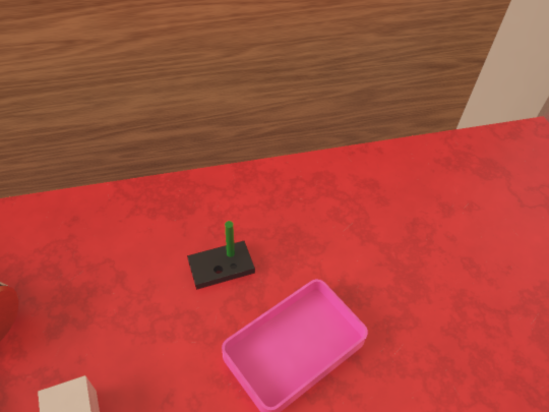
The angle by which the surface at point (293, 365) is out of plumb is 90°.
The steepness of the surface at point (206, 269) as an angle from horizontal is 0°.
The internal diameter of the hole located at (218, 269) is 1.2 cm.
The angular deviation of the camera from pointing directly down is 38°.
